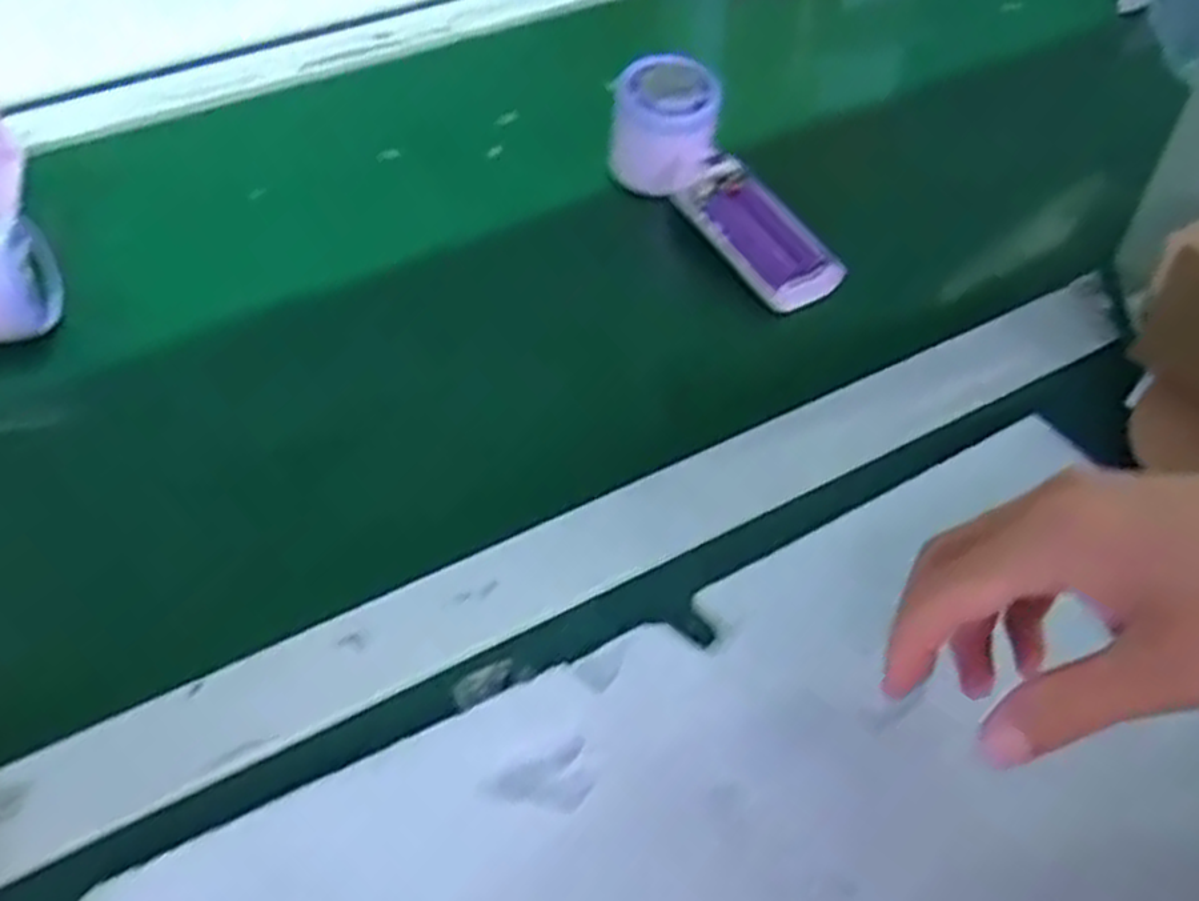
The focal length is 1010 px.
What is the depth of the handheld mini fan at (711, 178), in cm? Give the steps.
Edge pixels: (625, 68), (790, 313)
True size ≈ 15.3 cm
Apparent size = √((790 - 625)² + (313 - 68)²) = 295 px
Distance from the camera = focal length · true size / apparent size = 1010 · 15.3 / 295 = 52.4 cm
